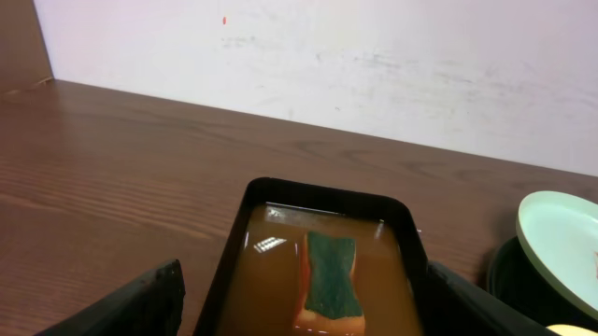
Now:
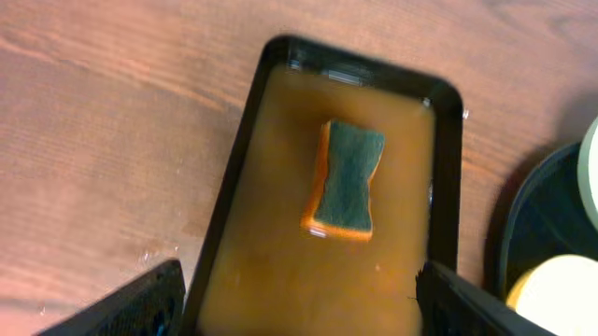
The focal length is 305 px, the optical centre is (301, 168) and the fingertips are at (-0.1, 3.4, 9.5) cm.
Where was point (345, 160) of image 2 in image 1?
[324, 259]
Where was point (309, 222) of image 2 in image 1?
[300, 315]
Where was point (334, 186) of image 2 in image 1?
[319, 281]
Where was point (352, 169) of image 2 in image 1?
[332, 265]
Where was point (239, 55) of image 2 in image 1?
[225, 202]
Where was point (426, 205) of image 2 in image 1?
[410, 298]
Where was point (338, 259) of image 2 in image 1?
out of view
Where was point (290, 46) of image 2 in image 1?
[268, 187]
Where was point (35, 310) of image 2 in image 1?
out of view
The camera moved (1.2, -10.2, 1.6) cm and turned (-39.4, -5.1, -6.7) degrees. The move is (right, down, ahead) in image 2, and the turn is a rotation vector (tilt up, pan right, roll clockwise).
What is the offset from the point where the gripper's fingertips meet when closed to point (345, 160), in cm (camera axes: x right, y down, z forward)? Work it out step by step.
Match in image 1: (324, 259)
Lens distortion: small
Corrected for the turn = (324, 259) rotated by (39.4, 5.1, 6.7) degrees = (356, 44)
Parallax in y = 44 - 160 = -116 px
Pixels from centre = 44 - 168 = -124 px
Depth = (focal length · move down - pixels from centre · move ahead) / parallax = (305 · (-10.2) - (-124) · 1.6) / (-116) = (-3111 - (-198.4)) / (-116) = -2912.6 / (-116) = 25.1 cm
Right of the camera = (x - centre x) · depth / focal length = (345 - 301) · 25.1 / 305 = 3.6 cm
Down from the camera = (y - centre y) · depth / focal length = (160 - 168) · 25.1 / 305 = -0.7 cm
From the fingertips = (right, down, depth) - fingertips = (3.6, -0.7, 25.1) - (-0.1, 3.4, 9.5) = (3.7, -4.1, 15.6) cm
Would the fingertips close on that exact spot? no
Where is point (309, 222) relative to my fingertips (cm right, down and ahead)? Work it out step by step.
Match in image 1: (300, 315)
Lens distortion: small
Corrected for the turn = (300, 315) rotated by (39.4, 5.1, 6.7) degrees = (324, 95)
Parallax in y = 95 - 222 = -127 px
Pixels from centre = 95 - 168 = -73 px
Depth = (focal length · move down - pixels from centre · move ahead) / parallax = (305 · (-10.2) - (-73) · 1.6) / (-127) = (-3111 - (-116.8)) / (-127) = -2994.2 / (-127) = 23.6 cm
Right of the camera = (x - centre x) · depth / focal length = (309 - 301) · 23.6 / 305 = 0.6 cm
Down from the camera = (y - centre y) · depth / focal length = (222 - 168) · 23.6 / 305 = 4.2 cm
From the fingertips = (right, down, depth) - fingertips = (0.6, 4.2, 23.6) - (-0.1, 3.4, 9.5) = (0.7, 0.8, 14.1) cm
Would the fingertips close on that exact spot? no
